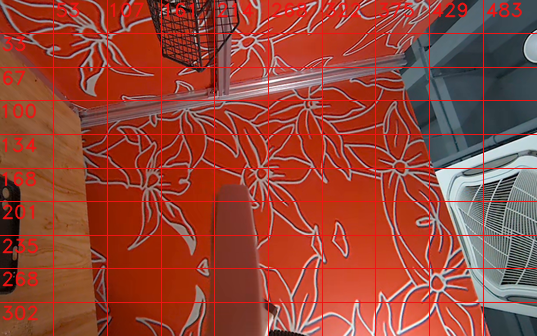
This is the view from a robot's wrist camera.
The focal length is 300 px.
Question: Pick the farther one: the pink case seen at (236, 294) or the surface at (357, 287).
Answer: the surface at (357, 287)

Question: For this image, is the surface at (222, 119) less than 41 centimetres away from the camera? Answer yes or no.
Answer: no

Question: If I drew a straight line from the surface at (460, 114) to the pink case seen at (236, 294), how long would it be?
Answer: 315.4 centimetres

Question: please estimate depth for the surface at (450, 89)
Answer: 281.1 centimetres

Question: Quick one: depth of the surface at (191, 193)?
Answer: 78.4 centimetres

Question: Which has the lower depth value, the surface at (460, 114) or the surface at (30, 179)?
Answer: the surface at (30, 179)

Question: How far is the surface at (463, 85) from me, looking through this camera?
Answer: 283.3 centimetres

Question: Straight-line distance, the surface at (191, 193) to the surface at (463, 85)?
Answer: 284.0 centimetres

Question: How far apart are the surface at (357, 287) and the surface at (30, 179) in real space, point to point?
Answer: 76.5 centimetres

